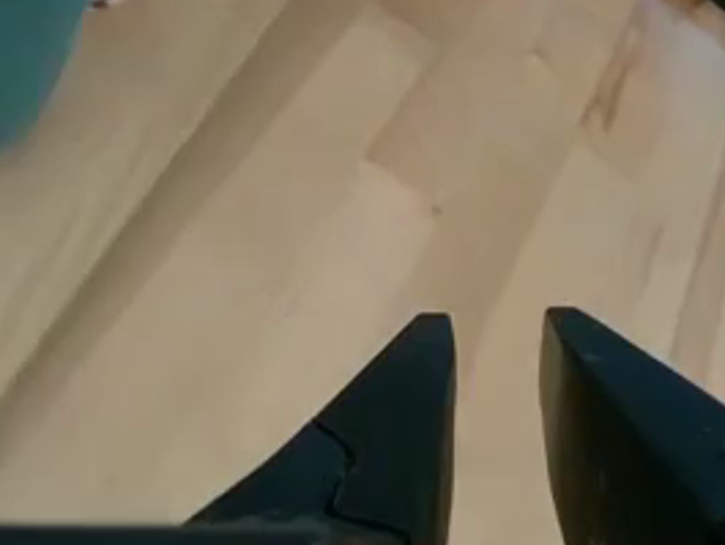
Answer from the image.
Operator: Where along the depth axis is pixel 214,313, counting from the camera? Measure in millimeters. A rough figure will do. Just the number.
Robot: 387
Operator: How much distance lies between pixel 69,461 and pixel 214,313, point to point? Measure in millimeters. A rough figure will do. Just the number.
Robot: 84
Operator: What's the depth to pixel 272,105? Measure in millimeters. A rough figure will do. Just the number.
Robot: 447
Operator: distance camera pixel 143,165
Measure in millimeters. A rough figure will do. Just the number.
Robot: 352
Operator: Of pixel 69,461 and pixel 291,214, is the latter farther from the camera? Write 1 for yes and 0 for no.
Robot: 1
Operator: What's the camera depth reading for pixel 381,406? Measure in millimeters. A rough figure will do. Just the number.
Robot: 80
